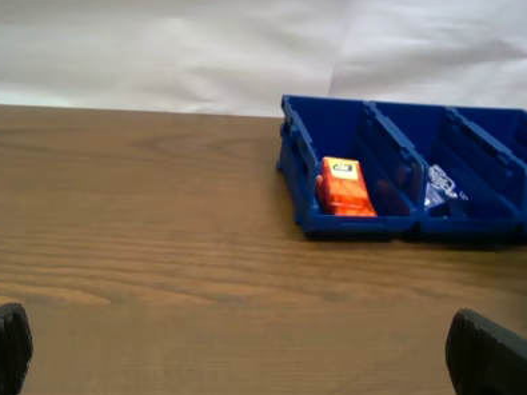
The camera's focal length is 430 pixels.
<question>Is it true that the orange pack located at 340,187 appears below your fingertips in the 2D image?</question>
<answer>No.</answer>
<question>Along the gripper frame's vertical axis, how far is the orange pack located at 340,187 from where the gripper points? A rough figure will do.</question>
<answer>Move 4 inches down.</answer>
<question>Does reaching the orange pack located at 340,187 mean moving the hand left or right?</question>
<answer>I'm going with right.</answer>
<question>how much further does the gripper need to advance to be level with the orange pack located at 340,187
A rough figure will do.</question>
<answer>Close to 11 inches.</answer>
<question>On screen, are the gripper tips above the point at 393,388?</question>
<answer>Yes.</answer>
